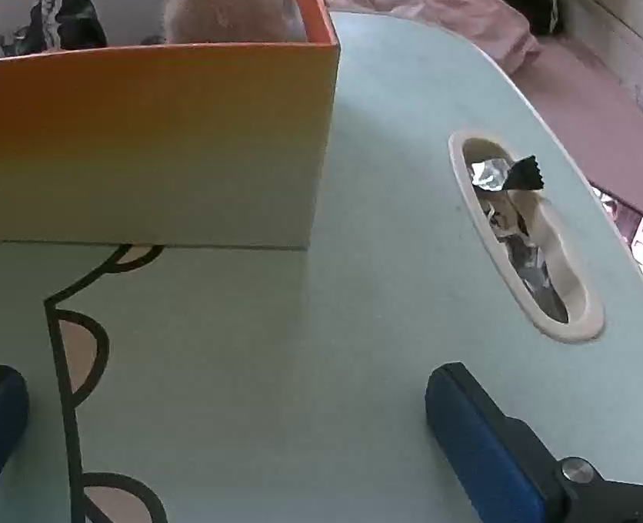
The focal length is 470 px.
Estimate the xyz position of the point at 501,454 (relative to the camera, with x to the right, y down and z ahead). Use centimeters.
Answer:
(3.6, 3.6, 8.1)

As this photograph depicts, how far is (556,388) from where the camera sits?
0.421ft

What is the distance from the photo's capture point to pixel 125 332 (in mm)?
122

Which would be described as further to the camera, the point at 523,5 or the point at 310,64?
the point at 523,5

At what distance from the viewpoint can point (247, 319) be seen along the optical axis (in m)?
0.13

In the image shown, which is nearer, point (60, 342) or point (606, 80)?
point (60, 342)

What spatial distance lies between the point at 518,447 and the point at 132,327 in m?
0.10

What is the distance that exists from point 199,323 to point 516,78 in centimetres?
73.6

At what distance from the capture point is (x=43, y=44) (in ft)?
0.49

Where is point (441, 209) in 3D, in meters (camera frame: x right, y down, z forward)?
(0.045, -0.019, 0.171)

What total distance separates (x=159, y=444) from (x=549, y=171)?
0.19 meters

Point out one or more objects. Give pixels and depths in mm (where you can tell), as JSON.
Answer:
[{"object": "black lacy cloth", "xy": [68, 15], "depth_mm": 151}, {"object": "fluffy ball", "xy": [222, 0]}]

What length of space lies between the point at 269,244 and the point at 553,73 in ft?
2.65

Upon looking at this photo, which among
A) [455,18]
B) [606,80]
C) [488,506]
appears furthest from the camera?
[606,80]

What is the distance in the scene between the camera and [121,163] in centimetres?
11.9

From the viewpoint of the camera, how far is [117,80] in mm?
100

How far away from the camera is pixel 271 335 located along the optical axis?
12.9 cm

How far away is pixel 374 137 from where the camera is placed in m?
0.19
